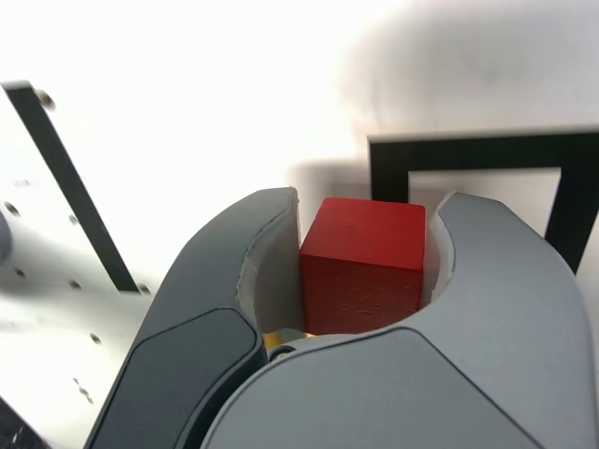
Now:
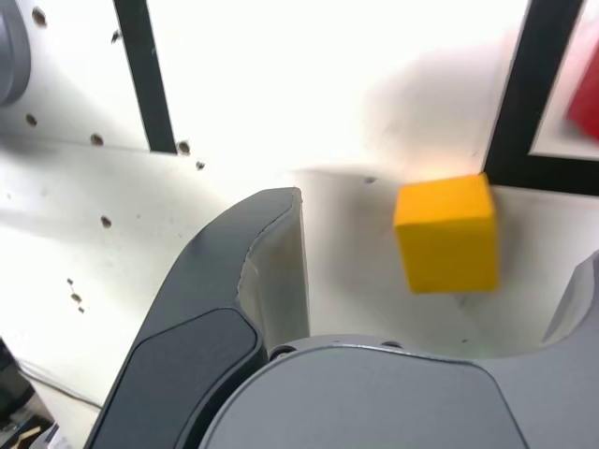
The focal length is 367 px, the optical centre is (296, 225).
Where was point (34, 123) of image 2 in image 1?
[22, 275]
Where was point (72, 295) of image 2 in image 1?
[79, 389]
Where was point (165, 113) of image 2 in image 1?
[123, 267]
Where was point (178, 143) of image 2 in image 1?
[138, 286]
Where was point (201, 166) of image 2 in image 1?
hidden
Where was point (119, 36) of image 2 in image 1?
[75, 220]
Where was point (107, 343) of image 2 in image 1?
hidden
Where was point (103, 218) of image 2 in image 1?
[92, 336]
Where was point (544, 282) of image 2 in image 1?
hidden
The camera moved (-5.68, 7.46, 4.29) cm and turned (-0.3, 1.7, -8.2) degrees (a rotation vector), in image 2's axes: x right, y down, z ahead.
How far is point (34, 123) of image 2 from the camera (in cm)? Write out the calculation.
Match in image 1: (22, 275)
Lens distortion: small
With the camera's turn undone = (22, 275) rotated by (0.3, -1.7, 8.2) degrees = (0, 233)
Shift in y = 233 - 123 = 110 px
Pixels from centre = 233 - 225 = 8 px
Depth = (focal length × move down - pixels from centre × move ahead) / shift = (367 × 7.46 - 8 × 4.29) / 110 = (2737.82 - 34.32) / 110 = 2703.5 / 110 = 24.6 cm
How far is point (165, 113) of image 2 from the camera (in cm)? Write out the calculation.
Match in image 1: (123, 267)
Lens distortion: small
With the camera's turn undone = (123, 267) rotated by (0.3, -1.7, 8.2) degrees = (105, 239)
Shift in y = 239 - 113 = 126 px
Pixels from centre = 239 - 225 = 14 px
Depth = (focal length × move down - pixels from centre × move ahead) / shift = (367 × 7.46 - 14 × 4.29) / 126 = (2737.82 - 60.06) / 126 = 2677.76 / 126 = 21.3 cm
